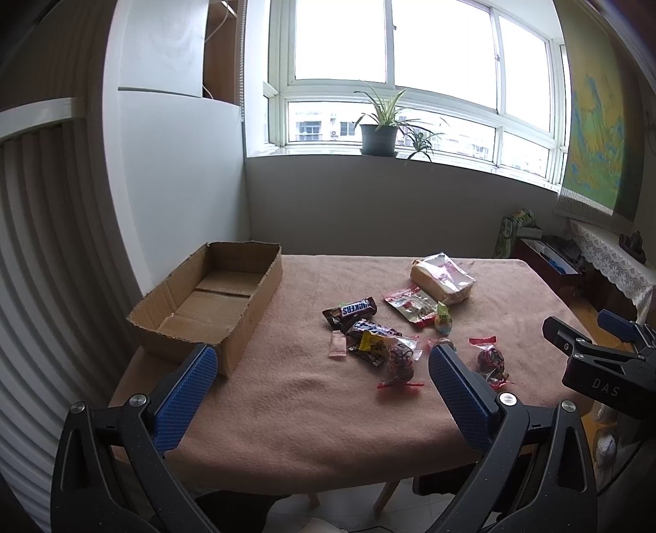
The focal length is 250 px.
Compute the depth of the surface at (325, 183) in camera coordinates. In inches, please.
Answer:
35.3 in.
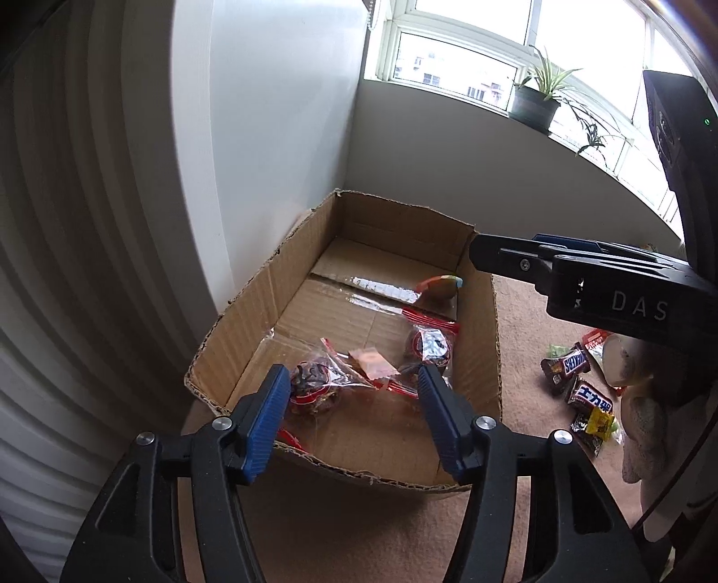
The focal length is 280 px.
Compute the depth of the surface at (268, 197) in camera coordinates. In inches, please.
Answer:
10.4 in.
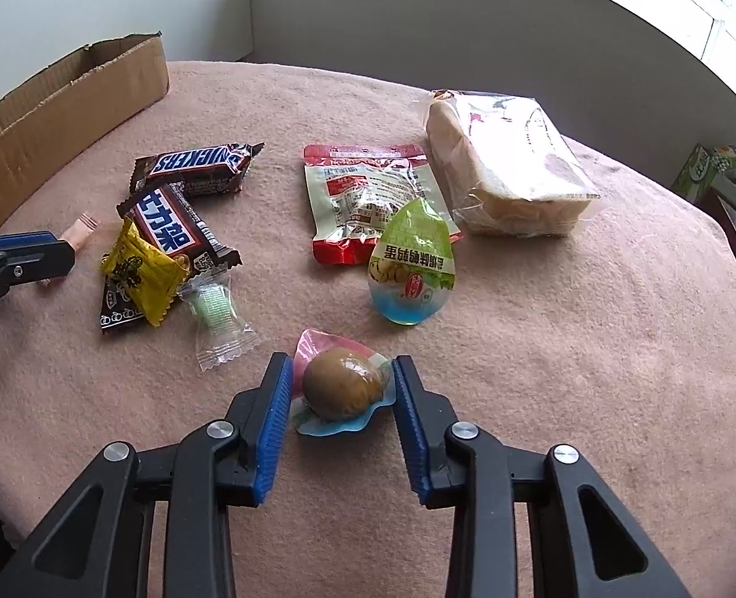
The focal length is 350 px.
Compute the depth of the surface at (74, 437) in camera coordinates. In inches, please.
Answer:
3.8 in.
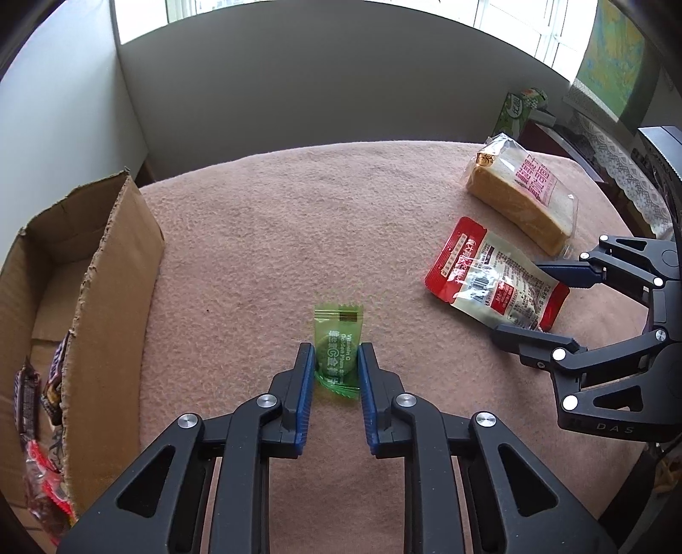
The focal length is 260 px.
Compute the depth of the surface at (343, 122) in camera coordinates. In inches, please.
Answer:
24.4 in.
